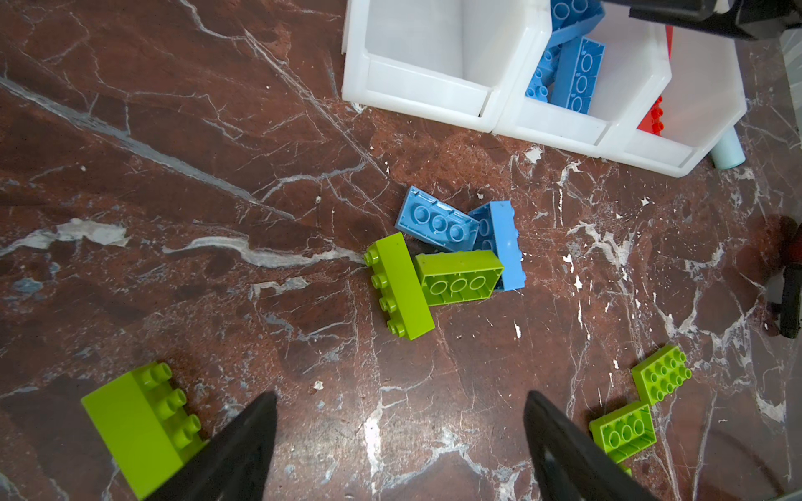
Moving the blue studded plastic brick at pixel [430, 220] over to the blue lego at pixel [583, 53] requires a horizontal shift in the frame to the right.
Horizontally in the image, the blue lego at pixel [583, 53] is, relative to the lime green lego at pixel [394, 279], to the right.
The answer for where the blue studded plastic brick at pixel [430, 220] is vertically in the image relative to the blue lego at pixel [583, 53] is down.
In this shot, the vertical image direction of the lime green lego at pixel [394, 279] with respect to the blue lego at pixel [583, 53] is down.
